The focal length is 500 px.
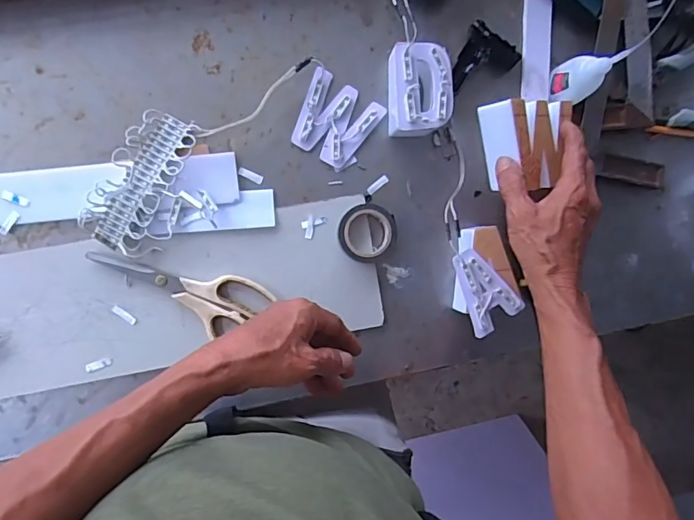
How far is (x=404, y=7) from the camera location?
1.566 feet

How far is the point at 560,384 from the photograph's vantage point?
1.312 feet

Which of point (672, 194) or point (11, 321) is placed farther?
point (672, 194)

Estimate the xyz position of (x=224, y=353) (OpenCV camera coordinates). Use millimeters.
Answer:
(-90, 69, 366)

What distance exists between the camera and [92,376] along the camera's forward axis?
1.624ft

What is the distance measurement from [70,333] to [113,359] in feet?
0.158

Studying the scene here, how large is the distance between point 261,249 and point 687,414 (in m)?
1.387

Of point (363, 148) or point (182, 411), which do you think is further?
point (363, 148)

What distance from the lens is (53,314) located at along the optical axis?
1.610 ft

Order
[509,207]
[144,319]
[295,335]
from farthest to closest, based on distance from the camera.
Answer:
1. [144,319]
2. [509,207]
3. [295,335]

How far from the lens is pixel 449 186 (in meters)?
0.532

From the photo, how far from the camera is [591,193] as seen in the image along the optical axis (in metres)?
0.445

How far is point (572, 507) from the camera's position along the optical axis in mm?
360

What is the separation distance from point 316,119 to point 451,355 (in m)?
0.291

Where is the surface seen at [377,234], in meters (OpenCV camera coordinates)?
(0.033, -0.027, 0.526)

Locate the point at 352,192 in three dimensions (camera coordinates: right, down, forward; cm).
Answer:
(0.5, -7.1, 52.2)

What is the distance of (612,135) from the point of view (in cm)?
54.8

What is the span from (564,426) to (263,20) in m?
0.468

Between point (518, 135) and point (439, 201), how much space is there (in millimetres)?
107

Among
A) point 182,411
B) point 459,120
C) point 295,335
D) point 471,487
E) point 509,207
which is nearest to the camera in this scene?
point 182,411

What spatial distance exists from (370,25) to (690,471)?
1.529 metres

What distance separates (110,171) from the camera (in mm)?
471

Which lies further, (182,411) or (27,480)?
(182,411)
